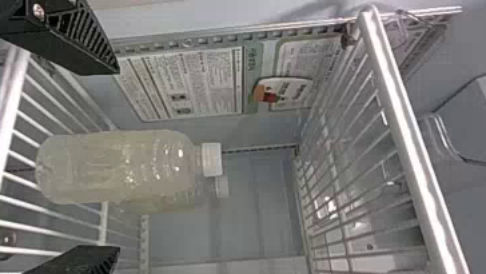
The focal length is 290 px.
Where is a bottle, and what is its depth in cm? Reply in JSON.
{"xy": [110, 166], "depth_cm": 24.0}
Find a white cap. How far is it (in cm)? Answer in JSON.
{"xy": [212, 170], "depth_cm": 26.0}
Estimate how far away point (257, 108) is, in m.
0.40
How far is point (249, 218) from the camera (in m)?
0.52
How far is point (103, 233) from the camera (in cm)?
33.7
